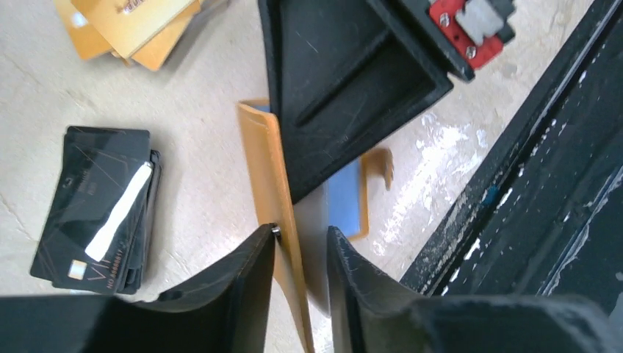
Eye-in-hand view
| more distant: the spot at pixel x=389, y=51 or the spot at pixel x=89, y=179 | the spot at pixel x=89, y=179 |
| more distant: the spot at pixel x=557, y=23 or the spot at pixel x=76, y=175 | the spot at pixel x=557, y=23 |
| more distant: the spot at pixel x=505, y=24 or the spot at pixel x=417, y=162 | the spot at pixel x=417, y=162 |
| the spot at pixel x=5, y=148 depth from viewpoint | 21.9 cm |
| the spot at pixel x=5, y=148–the spot at pixel x=557, y=23 distance | 42.0 cm |
| direct distance the spot at pixel x=76, y=175–the spot at pixel x=389, y=51 | 20.6 cm |
